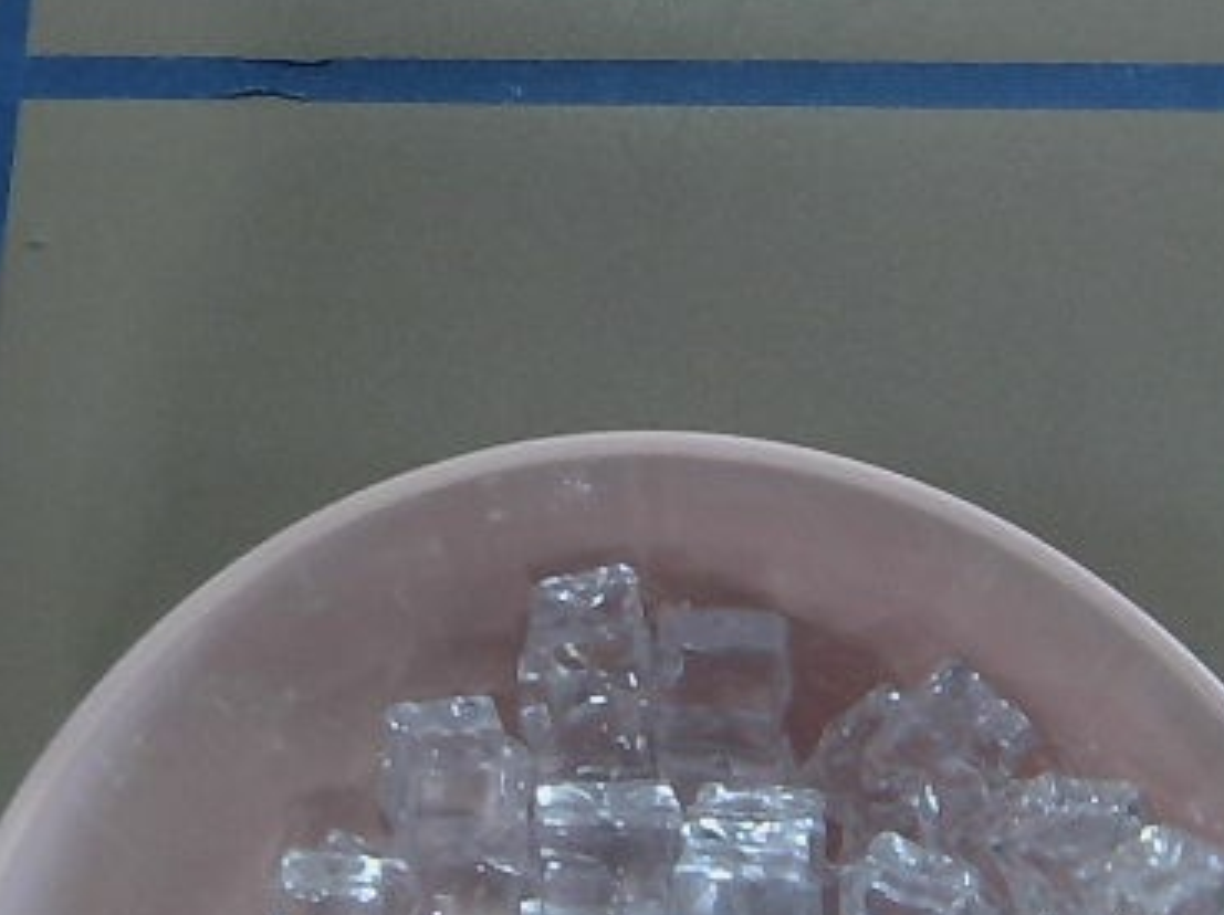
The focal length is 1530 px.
1. Can I get the width of the ice @ (588, 641)? [inches] Just the number.
0.9
2. From the image, estimate how long the ice @ (588, 641) really is. [inches] Just the number.
1.4
3. How far away from the viewer does the ice @ (588, 641) sit? [inches] Just the number.
10.4
